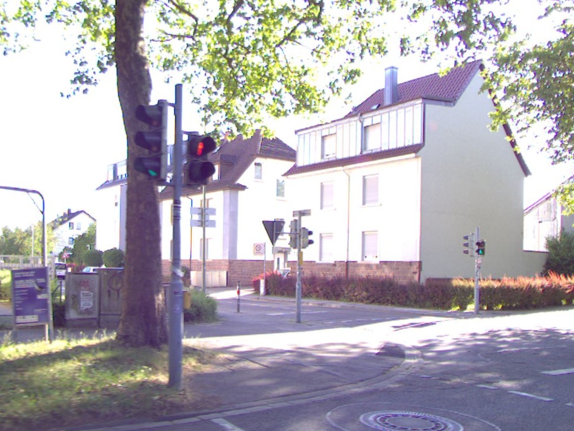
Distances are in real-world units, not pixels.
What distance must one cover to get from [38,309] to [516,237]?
33325mm

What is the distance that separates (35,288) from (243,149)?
123 feet

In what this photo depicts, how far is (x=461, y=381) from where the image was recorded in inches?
312

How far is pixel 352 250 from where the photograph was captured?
3325 cm

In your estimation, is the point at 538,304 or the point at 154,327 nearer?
the point at 154,327

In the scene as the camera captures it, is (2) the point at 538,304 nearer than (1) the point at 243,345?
No

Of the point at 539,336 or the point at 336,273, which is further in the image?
the point at 336,273

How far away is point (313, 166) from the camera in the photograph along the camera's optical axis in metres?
35.2

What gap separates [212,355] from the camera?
8.44 meters

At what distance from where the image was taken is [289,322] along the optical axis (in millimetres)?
16422

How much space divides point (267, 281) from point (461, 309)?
517 inches

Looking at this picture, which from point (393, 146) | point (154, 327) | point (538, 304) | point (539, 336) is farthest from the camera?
point (393, 146)

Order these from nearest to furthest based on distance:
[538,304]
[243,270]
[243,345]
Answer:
[243,345], [538,304], [243,270]

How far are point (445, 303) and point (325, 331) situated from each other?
1227 cm

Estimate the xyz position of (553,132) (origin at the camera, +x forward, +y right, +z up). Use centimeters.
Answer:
(2299, 968, 287)

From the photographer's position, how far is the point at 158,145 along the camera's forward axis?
237 inches

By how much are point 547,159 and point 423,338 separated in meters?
16.1

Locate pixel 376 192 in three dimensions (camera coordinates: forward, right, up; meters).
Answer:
(32.16, 4.75, 1.18)

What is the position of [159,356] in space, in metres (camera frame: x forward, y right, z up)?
(7.55, -1.75, -1.85)

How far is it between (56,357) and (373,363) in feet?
16.1

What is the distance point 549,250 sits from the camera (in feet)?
127

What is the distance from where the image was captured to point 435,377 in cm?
824

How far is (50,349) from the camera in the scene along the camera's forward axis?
723 cm
